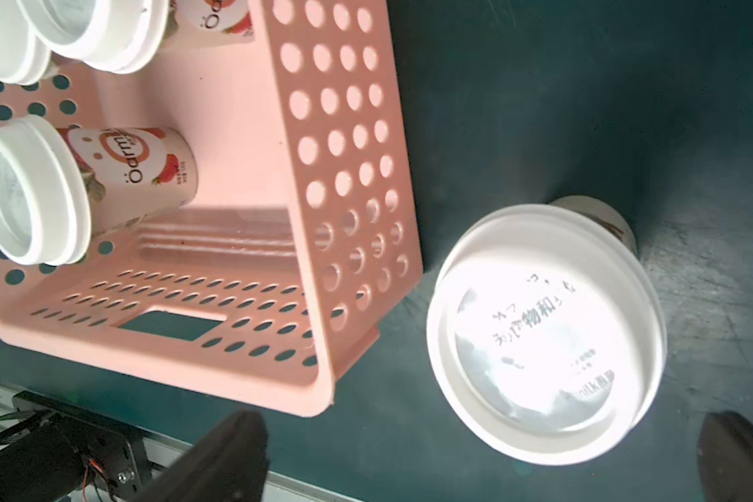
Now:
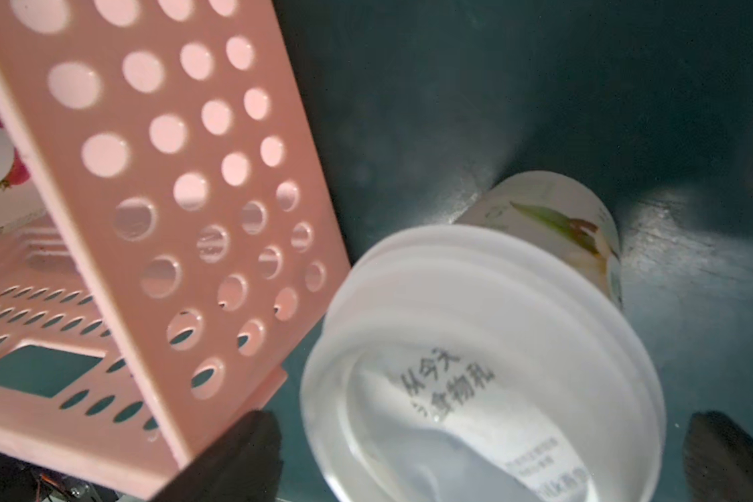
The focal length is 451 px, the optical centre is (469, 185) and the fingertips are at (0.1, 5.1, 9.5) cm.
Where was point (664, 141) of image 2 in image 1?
[672, 179]
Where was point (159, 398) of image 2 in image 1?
[320, 316]
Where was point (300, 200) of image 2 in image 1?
[397, 205]
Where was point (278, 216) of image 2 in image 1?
[384, 213]
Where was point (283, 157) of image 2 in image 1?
[391, 171]
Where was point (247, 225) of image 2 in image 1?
[368, 215]
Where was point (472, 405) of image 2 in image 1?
[538, 328]
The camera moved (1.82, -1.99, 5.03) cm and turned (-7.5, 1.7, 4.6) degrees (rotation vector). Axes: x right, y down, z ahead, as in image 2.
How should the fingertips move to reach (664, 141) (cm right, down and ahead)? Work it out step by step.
Same point in image 1: (672, 179)
Lens distortion: small
Corrected for the turn = (672, 179) rotated by (7.5, -1.7, -4.6) degrees = (655, 104)
Parallax in y = 104 - 141 = -37 px
Pixels from centre = 104 - 185 = -81 px
Depth = (focal length × move down - pixels from centre × move ahead) / parallax = (451 × (-1.99) - (-81) × 5.03) / (-37) = (-897.49 - (-407.43)) / (-37) = -490.06 / (-37) = 13.2 cm
Right of the camera = (x - centre x) × depth / focal length = (664 - 469) × 13.2 / 451 = 5.7 cm
Down from the camera = (y - centre y) × depth / focal length = (141 - 185) × 13.2 / 451 = -1.3 cm
Offset = (right, down, depth) - fingertips = (5.7, -1.3, 13.2) - (0.1, 5.1, 9.5) = (5.6, -6.4, 3.7) cm
If I closed now, would that point be between the fingertips? no
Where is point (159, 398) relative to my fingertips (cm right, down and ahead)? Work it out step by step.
Same point in image 1: (320, 316)
Lens distortion: small
Corrected for the turn = (320, 316) rotated by (7.5, -1.7, -4.6) degrees = (318, 267)
Parallax in x = 318 - 159 = 159 px
Pixels from centre = 318 - 469 = -151 px
Depth = (focal length × move right - pixels from centre × move ahead) / parallax = (451 × 1.82 - (-151) × 5.03) / 159 = (820.82 - (-759.53)) / 159 = 1580.35 / 159 = 9.9 cm
Right of the camera ≈ -6.9 cm
Down from the camera ≈ 4.4 cm
Offset = (right, down, depth) - fingertips = (-6.9, 4.4, 9.9) - (0.1, 5.1, 9.5) = (-7.0, -0.7, 0.4) cm
If I closed now, would that point be between the fingertips? no
